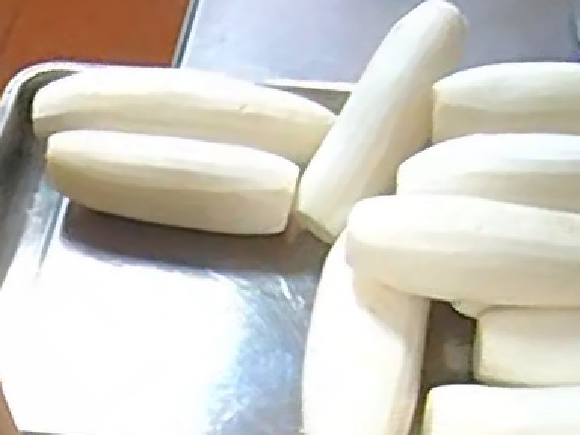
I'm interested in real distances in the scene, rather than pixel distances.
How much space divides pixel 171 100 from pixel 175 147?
0.045m

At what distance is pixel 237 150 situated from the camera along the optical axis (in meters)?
0.745

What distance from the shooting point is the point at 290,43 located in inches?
46.08

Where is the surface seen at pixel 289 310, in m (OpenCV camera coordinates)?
(0.000, 0.070, 0.714)

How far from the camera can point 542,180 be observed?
2.098 feet

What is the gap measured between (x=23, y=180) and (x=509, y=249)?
1.319 feet

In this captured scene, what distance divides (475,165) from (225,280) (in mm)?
210

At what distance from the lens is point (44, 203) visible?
0.778 meters

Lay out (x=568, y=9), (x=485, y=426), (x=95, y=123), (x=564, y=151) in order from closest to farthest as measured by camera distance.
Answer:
1. (x=485, y=426)
2. (x=564, y=151)
3. (x=95, y=123)
4. (x=568, y=9)

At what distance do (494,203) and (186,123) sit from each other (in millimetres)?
258

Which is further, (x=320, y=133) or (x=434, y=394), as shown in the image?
(x=320, y=133)

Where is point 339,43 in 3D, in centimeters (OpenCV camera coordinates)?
(5.8, -20.3, 111.8)

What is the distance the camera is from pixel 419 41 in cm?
78.5

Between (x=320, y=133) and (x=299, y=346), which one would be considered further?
(x=320, y=133)

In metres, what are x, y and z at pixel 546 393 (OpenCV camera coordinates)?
(0.161, 0.111, 0.584)

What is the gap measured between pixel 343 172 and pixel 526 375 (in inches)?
9.47

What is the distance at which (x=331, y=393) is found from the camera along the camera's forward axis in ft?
1.924

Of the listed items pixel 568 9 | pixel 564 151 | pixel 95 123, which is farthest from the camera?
pixel 568 9

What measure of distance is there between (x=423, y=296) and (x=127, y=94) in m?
0.294

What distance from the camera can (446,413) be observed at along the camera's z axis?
0.576m

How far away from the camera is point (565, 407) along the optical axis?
580 mm

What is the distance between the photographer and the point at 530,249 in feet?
1.981

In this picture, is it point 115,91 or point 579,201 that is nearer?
point 579,201
